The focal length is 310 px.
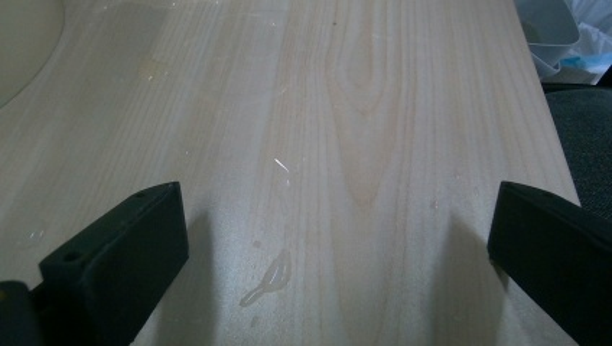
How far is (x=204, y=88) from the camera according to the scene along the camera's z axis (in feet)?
0.42

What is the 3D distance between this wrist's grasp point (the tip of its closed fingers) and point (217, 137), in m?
0.05

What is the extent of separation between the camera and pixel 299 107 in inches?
4.88

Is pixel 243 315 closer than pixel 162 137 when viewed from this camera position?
Yes

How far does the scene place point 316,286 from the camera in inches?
3.70

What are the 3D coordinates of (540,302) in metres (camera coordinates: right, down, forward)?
(0.055, 0.030, 0.073)

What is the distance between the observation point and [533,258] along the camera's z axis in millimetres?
74

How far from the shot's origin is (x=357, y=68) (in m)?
0.13

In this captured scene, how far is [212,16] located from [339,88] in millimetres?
72

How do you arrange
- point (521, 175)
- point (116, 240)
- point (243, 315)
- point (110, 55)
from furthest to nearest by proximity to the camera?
point (110, 55), point (521, 175), point (243, 315), point (116, 240)

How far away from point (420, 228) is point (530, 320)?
0.04 metres

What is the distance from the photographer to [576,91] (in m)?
0.20

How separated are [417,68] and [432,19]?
0.04 meters

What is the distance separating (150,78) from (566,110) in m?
0.23

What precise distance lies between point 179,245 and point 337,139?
0.07m

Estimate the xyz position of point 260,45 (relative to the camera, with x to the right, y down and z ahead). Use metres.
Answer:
(-0.020, -0.057, 0.139)

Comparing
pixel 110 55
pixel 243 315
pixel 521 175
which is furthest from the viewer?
pixel 110 55

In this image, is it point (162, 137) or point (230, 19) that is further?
point (230, 19)

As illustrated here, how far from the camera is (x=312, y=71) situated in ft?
0.43

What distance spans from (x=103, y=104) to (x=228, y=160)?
2.29 inches

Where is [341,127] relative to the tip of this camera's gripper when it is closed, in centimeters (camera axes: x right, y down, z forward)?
(0.4, -2.5, 0.6)

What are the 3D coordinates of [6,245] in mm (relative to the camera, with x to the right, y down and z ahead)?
(-94, 23, 98)

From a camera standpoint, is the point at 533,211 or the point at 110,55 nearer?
the point at 533,211

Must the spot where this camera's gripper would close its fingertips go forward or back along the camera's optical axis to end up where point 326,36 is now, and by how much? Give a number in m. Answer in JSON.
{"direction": "forward", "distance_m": 0.029}

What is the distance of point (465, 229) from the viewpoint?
103 mm

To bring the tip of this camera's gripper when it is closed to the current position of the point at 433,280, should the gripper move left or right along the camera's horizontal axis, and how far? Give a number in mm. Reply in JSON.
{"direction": "right", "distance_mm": 29}

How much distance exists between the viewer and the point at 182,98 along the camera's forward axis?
12.5 cm
